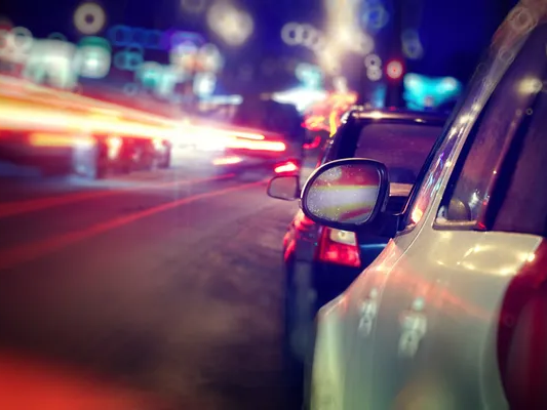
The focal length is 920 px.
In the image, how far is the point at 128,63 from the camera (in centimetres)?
7227

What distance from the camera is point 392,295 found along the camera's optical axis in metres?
2.19

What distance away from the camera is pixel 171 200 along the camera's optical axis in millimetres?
19626

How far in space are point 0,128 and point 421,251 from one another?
2269 centimetres

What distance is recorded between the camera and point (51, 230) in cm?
1340

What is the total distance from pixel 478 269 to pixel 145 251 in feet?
33.1

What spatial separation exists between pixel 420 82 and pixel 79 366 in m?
71.6

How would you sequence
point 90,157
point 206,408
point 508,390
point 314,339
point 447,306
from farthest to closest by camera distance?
1. point 90,157
2. point 206,408
3. point 314,339
4. point 447,306
5. point 508,390

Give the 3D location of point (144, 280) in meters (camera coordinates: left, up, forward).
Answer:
(1.31, -0.76, 9.36)

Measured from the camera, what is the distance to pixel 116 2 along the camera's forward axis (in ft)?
202

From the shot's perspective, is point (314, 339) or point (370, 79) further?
point (370, 79)

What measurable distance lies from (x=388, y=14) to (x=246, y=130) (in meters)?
8.63

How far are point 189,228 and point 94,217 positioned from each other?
6.41ft

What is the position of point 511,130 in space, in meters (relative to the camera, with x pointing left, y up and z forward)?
(-0.48, 0.15, 1.86)

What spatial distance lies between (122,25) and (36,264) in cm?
5897

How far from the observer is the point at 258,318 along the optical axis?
767 cm

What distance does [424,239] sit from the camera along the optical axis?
2201 mm

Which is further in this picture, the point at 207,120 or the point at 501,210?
the point at 207,120

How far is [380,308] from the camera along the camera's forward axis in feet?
7.47

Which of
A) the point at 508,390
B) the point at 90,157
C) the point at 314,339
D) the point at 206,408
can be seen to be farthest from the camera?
the point at 90,157

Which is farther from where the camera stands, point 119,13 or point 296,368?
point 119,13

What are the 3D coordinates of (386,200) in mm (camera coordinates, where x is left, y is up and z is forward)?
(-378, 15, 3087)

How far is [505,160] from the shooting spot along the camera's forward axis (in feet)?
6.04
